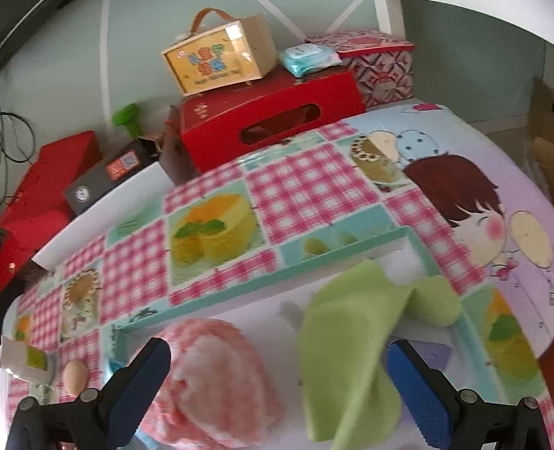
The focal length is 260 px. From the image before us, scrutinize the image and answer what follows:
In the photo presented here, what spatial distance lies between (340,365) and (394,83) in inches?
23.34

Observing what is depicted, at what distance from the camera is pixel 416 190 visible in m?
0.251

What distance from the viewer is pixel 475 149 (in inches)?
10.07

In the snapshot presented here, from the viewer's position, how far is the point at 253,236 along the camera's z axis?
0.889 feet

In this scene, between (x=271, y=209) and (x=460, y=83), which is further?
(x=460, y=83)

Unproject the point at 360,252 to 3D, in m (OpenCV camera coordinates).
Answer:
(0.068, 0.022, 0.205)

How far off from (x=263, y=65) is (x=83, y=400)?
0.539 meters

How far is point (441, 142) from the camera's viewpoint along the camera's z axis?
27.9 centimetres

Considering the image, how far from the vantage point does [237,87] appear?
48.1cm

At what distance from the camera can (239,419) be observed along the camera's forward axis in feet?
0.403

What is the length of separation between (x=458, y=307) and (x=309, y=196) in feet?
0.621

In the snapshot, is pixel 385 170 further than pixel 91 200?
No

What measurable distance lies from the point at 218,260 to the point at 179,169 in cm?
26.4

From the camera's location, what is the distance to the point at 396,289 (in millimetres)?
137

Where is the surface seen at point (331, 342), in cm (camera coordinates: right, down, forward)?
(3.6, 7.6, 15.5)

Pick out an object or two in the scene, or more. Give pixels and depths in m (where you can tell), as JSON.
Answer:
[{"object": "tray", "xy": [272, 285], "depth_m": 0.214}, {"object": "pink-and-white cloth", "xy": [212, 393]}, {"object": "green cloth", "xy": [348, 354], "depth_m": 0.143}]

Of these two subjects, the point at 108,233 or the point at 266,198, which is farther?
the point at 108,233

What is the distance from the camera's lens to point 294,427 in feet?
0.476
